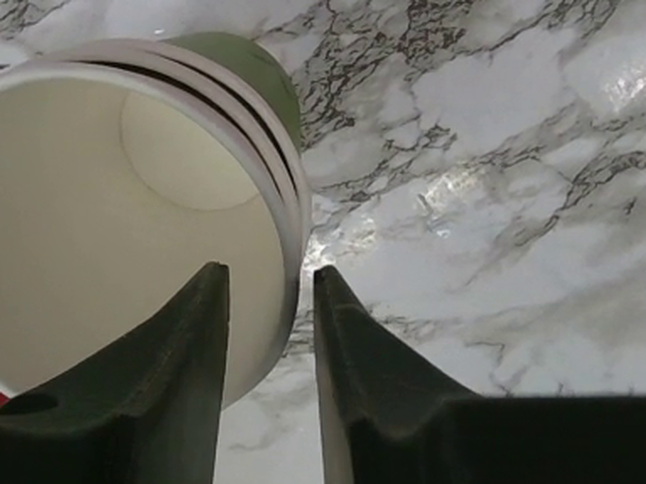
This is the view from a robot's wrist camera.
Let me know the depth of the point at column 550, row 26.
249mm
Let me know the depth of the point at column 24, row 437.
43mm
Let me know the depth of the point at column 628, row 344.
308mm
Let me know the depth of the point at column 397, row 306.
306mm
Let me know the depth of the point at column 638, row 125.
264mm
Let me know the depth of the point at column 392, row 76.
261mm
